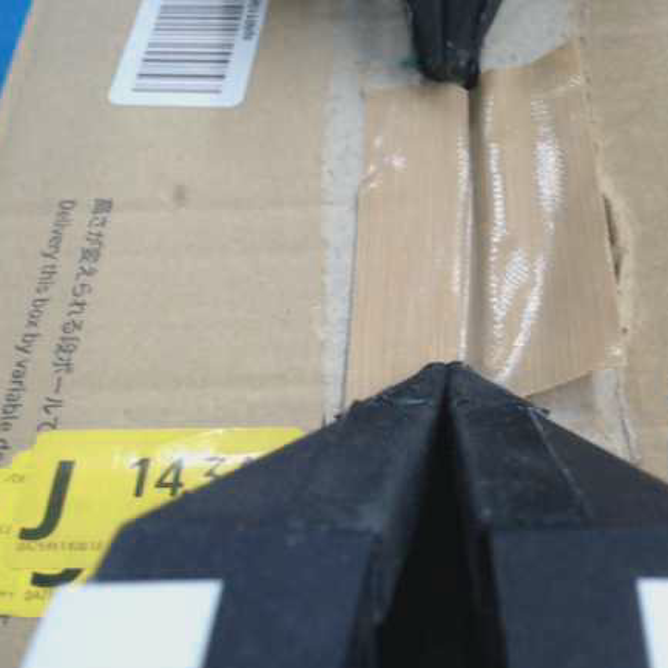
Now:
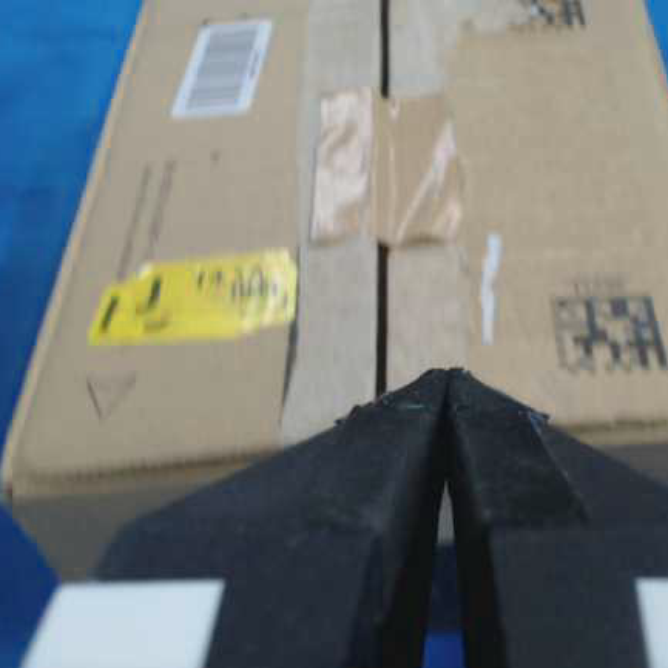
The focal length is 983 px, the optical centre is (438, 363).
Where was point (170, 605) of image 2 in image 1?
on the gripper
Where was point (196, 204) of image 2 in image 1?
[144, 290]
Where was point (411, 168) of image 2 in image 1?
[517, 211]
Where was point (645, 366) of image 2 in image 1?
out of view
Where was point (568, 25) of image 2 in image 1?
out of view
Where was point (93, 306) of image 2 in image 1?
out of view
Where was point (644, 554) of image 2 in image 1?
on the gripper
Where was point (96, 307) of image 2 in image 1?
out of view
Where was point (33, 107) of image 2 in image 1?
out of view
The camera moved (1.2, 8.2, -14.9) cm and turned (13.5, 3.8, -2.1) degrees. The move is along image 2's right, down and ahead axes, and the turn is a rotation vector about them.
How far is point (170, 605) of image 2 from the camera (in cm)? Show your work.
In image 1: it moves with the camera, so can't triangulate
Depth by eye ≈ 6.8 cm
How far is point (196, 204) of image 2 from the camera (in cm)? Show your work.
In image 1: (144, 290)
Lens distortion: small
Corrected for the turn = (144, 290) rotated by (-13.5, -3.8, 2.1) degrees = (67, 512)
Shift in y = 512 - 204 = 308 px
Pixels from centre = 512 - 363 = 149 px
Depth = (focal length * move down - pixels from centre * move ahead) / shift = (983 * 8.2 - 149 * (-14.9)) / 308 = (8060.6 - (-2220.1)) / 308 = 10280.7 / 308 = 33.4 cm
